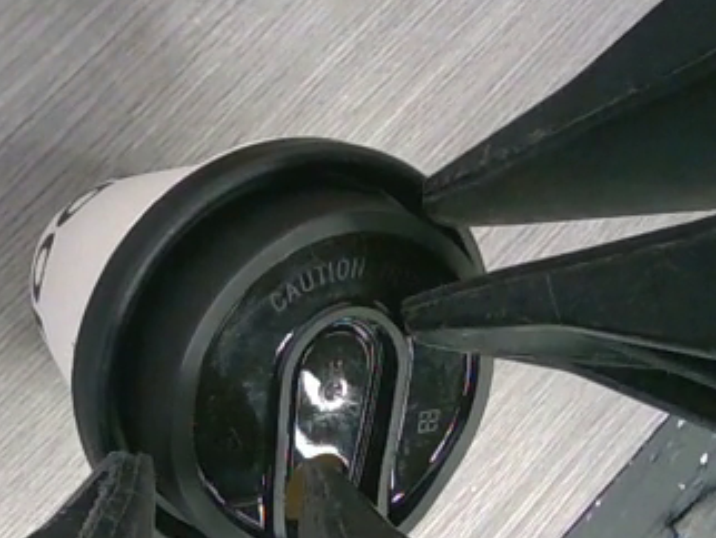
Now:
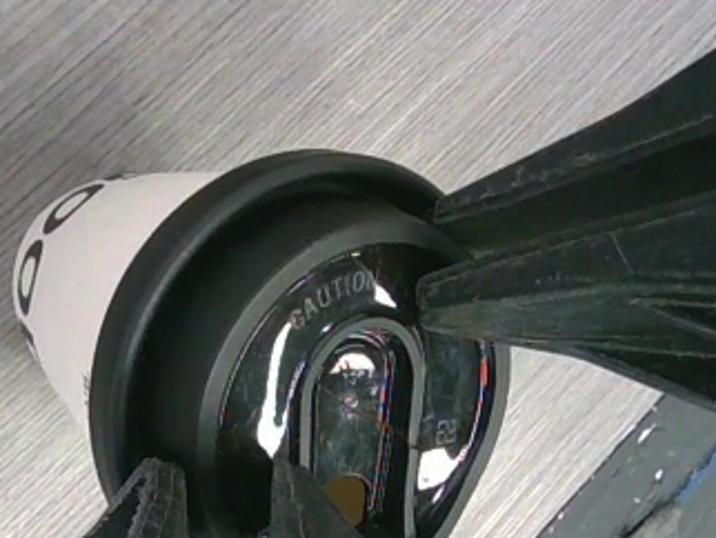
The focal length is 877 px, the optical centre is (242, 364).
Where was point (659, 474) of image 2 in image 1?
[704, 459]
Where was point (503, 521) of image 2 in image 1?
[536, 508]
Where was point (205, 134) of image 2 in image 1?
[200, 136]
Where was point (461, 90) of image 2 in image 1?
[459, 78]
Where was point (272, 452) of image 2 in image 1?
moved
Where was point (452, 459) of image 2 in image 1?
moved
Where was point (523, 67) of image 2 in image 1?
[523, 52]
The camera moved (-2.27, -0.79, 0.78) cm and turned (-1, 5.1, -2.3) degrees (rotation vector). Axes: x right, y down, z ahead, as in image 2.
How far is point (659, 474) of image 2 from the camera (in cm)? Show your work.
Same point in image 1: (704, 459)
Lens distortion: small
With the camera's turn undone = (704, 459) rotated by (1, -5.1, 2.3) degrees = (604, 456)
Parallax in x = 604 - 659 = -55 px
Pixels from centre = 604 - 242 = 362 px
Depth = (focal length · move right - pixels from centre · move ahead) / parallax = (877 · (-2.27) - 362 · 0.78) / (-55) = (-1990.79 - 282.36) / (-55) = -2273.15 / (-55) = 41.3 cm
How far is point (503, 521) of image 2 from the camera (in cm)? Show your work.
Same point in image 1: (536, 508)
Lens distortion: small
With the camera's turn undone = (536, 508) rotated by (1, -5.1, 2.3) degrees = (445, 499)
Parallax in x = 445 - 503 = -58 px
Pixels from centre = 445 - 242 = 203 px
Depth = (focal length · move right - pixels from centre · move ahead) / parallax = (877 · (-2.27) - 203 · 0.78) / (-58) = (-1990.79 - 158.34) / (-58) = -2149.13 / (-58) = 37.1 cm
